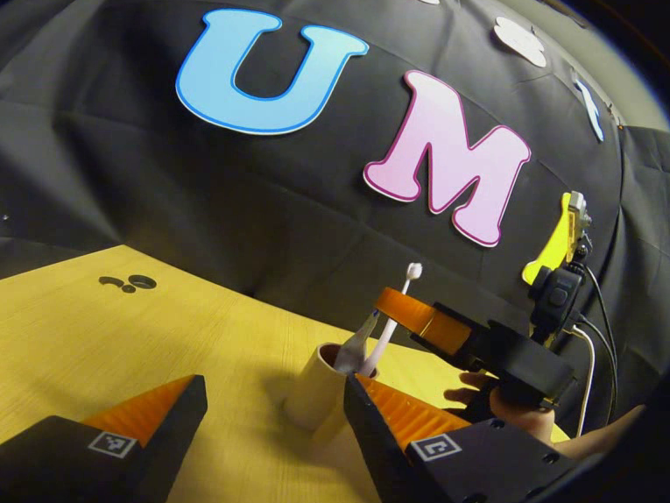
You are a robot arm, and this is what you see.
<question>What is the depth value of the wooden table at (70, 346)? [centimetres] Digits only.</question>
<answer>17.9</answer>
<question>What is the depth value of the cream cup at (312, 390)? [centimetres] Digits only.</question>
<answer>24.6</answer>
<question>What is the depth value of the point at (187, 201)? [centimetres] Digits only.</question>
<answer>47.4</answer>
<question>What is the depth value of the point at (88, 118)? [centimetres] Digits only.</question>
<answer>34.8</answer>
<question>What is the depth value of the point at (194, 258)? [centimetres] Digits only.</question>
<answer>51.8</answer>
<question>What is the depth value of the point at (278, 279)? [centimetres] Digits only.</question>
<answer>55.2</answer>
